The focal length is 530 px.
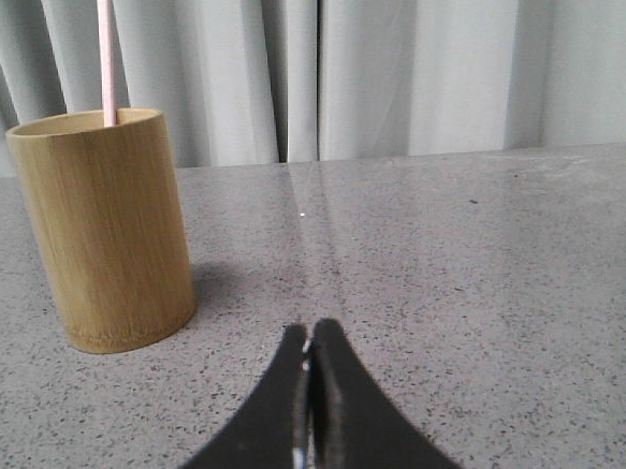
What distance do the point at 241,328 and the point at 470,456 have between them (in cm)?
15.2

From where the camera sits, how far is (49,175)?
0.266m

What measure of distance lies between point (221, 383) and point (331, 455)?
0.694 feet

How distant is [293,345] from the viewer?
10.1 centimetres

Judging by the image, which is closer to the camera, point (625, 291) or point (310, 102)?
point (625, 291)

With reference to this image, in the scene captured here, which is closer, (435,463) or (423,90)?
(435,463)

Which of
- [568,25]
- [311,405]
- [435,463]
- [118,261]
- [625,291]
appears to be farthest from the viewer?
[568,25]

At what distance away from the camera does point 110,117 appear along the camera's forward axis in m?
0.323

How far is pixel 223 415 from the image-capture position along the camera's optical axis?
25.3cm

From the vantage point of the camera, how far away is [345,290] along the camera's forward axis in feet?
1.175

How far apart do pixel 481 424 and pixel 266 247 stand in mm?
240

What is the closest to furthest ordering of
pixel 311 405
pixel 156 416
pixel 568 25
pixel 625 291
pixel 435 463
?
pixel 435 463 → pixel 311 405 → pixel 156 416 → pixel 625 291 → pixel 568 25

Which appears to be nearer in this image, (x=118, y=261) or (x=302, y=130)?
(x=118, y=261)

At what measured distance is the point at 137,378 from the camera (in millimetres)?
285

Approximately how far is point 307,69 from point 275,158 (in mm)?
124

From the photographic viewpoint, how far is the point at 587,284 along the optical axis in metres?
0.341

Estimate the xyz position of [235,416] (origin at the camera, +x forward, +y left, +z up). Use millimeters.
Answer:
(78, 11, -26)

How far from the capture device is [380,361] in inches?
11.13

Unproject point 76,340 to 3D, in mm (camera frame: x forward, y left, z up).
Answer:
(310, 137, -61)

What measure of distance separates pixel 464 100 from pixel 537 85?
9.1 centimetres

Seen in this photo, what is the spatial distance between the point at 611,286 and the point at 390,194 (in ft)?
0.785

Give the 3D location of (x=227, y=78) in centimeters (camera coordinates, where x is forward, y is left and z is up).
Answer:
(66.0, 10.8, 19.6)

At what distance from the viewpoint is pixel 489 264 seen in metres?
0.377
